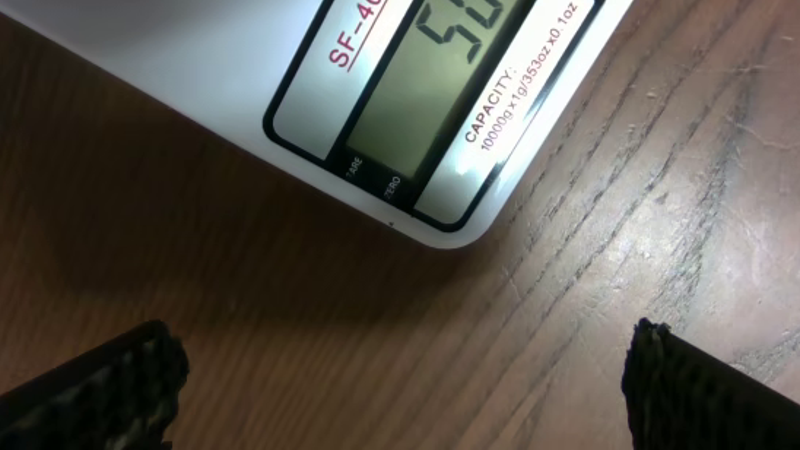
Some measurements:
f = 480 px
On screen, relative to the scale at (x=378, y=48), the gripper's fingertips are lower.
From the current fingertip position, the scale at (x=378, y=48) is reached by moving 1 centimetre to the left, 5 centimetres up and 4 centimetres forward.
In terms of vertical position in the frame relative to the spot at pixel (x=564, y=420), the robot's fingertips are further up.
